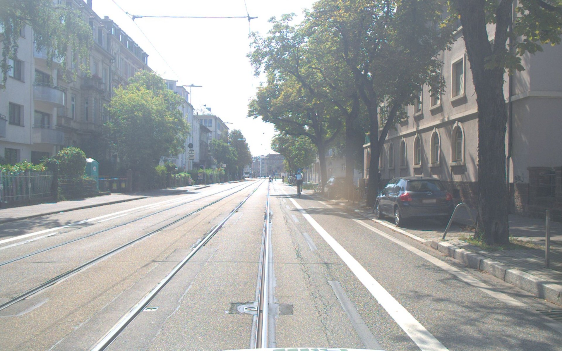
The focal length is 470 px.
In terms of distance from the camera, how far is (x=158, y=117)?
41.8 m

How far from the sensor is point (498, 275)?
787 cm

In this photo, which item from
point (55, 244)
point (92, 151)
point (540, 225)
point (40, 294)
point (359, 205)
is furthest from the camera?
point (92, 151)

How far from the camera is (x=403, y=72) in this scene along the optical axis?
2082 cm

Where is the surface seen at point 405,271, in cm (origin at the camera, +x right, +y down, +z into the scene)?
(204, 159, 802)

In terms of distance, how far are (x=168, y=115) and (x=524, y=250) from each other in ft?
127

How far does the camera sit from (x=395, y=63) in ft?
63.3

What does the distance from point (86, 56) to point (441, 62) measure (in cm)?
1499

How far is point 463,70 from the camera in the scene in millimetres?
22136

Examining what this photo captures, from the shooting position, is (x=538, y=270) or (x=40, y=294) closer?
(x=40, y=294)

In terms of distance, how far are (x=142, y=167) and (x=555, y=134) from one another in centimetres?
3257

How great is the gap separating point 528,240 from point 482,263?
2.27m

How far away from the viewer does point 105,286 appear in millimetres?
6431

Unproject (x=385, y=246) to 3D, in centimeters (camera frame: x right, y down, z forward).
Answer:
(226, 159, 1073)

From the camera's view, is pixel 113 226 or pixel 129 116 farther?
pixel 129 116

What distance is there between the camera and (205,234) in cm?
1239

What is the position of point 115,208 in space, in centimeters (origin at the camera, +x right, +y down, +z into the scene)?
(-793, 161, 2207)

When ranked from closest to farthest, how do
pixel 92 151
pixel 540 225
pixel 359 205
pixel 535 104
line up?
pixel 540 225 < pixel 535 104 < pixel 359 205 < pixel 92 151

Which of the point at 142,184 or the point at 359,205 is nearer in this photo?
the point at 359,205

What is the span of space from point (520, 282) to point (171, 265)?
5.62 m

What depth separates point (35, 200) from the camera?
22636 mm

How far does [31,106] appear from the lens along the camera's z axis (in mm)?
33419

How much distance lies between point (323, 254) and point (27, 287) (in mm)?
5121
